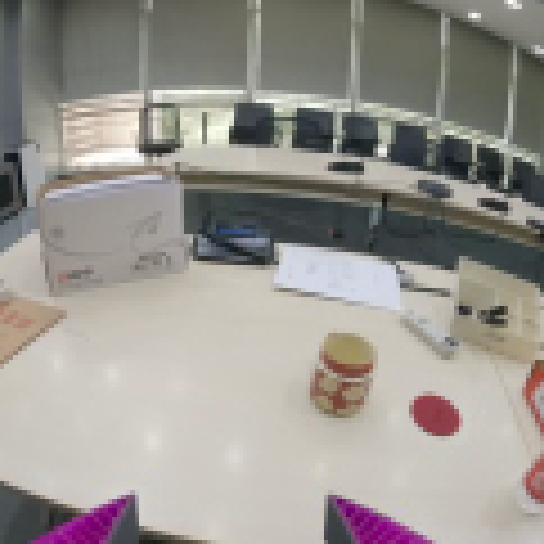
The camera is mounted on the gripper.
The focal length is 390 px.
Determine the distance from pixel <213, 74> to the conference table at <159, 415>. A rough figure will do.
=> ~507 cm
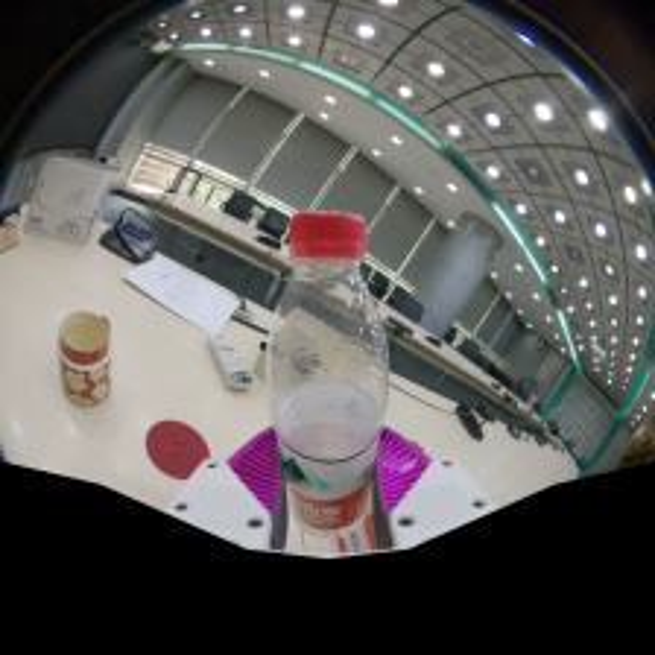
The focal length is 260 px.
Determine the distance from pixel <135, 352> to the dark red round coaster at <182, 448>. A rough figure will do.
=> ~19 cm
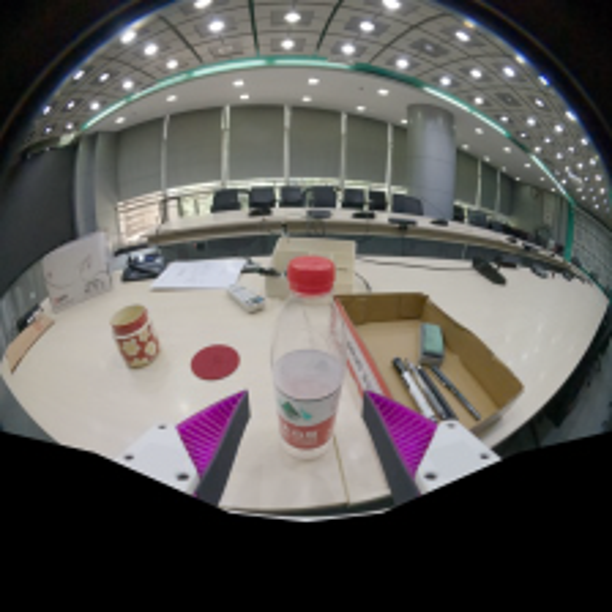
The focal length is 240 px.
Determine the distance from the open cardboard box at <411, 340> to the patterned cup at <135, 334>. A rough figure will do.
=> ~52 cm
